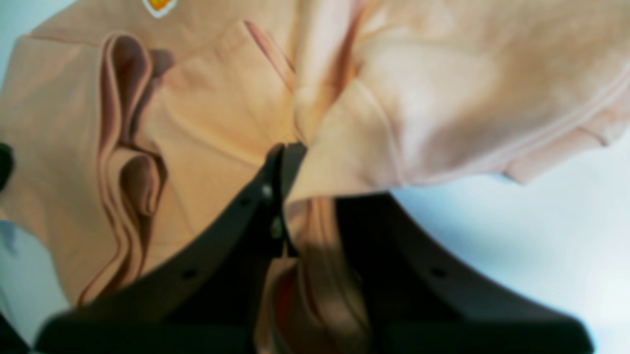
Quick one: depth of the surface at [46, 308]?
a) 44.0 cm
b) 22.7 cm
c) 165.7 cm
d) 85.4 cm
b
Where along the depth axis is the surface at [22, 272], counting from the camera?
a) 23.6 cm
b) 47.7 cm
a
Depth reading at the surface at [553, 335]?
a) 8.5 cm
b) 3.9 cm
b
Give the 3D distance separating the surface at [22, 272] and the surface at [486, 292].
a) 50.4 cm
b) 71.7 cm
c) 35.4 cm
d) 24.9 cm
c
